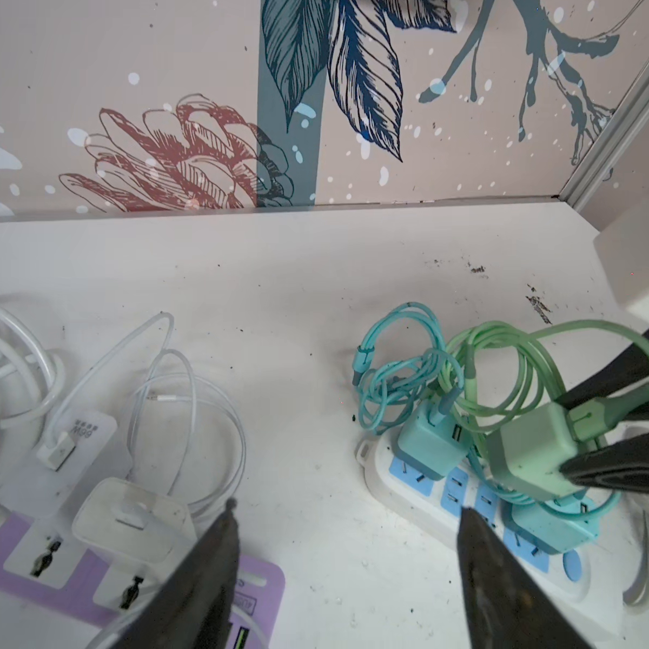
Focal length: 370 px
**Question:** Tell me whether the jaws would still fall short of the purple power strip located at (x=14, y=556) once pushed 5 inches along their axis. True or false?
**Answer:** false

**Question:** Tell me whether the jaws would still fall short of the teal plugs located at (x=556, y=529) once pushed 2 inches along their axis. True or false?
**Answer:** true

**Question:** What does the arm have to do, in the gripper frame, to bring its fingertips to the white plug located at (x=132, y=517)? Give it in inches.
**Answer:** left 3.7 / down 2.4 / forward 1.8

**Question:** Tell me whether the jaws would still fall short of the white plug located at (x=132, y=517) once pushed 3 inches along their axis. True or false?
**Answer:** false

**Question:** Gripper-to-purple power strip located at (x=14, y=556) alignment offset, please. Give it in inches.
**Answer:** left 6.8 / down 4.1

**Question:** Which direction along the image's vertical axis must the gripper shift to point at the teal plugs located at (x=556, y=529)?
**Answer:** down

